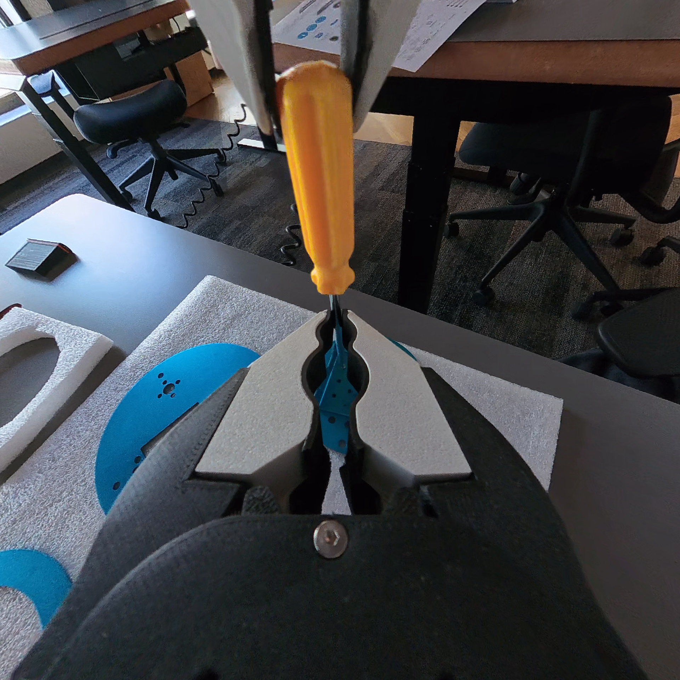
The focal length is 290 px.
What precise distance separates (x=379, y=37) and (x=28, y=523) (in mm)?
271

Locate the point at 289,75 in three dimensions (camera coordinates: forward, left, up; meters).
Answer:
(0.063, 0.011, 0.058)

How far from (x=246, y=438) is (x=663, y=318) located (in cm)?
40.7

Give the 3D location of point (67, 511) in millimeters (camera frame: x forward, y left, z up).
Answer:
(164, 157, -99)

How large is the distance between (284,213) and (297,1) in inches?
39.13

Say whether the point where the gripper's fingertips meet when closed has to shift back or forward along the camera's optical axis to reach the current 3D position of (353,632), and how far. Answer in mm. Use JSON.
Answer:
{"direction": "back", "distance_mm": 112}

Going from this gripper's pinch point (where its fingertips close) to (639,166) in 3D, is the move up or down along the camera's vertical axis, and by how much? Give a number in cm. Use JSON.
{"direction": "up", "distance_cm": 38.9}

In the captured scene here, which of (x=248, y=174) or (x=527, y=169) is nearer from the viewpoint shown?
(x=527, y=169)

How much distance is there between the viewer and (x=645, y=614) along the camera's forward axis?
0.114 m

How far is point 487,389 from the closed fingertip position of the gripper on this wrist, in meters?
0.100

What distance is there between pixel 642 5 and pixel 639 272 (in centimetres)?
106.6

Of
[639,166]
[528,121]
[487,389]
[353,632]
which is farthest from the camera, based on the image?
[639,166]

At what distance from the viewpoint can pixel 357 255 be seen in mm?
1272

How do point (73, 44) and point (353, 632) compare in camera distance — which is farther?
point (73, 44)

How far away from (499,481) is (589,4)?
0.541 metres

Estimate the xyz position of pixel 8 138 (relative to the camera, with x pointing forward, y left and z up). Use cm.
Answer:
(203.0, 235.8, 143.5)

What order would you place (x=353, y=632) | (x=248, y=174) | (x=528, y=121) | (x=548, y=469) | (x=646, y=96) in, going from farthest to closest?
(x=248, y=174) > (x=528, y=121) > (x=646, y=96) > (x=548, y=469) > (x=353, y=632)

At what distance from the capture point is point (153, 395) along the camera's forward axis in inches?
7.74

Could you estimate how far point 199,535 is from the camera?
0.051m

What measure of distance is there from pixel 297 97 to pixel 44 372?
0.292m

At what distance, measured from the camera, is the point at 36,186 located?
6.894ft

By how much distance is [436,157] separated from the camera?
479mm

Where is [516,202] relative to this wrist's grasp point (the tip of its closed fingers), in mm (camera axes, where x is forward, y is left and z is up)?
(708, -532, 400)

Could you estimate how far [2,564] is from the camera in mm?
151

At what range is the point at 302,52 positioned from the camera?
0.390 metres

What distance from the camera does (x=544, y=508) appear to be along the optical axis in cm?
5.8

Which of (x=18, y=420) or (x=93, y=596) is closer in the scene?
(x=93, y=596)
